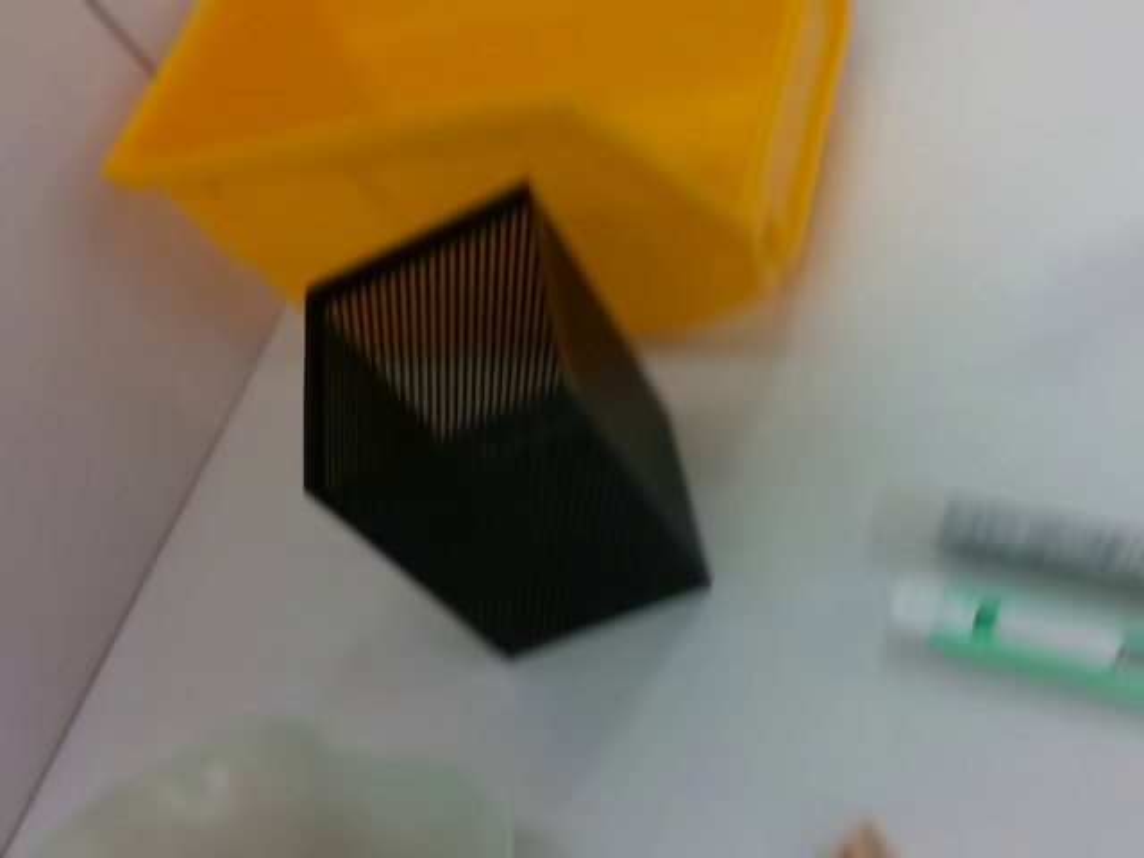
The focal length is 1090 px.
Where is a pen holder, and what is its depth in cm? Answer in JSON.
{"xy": [485, 447], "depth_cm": 24.7}
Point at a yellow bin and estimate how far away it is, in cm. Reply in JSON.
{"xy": [537, 145], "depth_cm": 29.1}
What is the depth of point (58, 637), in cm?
39.0
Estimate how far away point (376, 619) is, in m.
0.366
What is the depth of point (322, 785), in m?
0.305
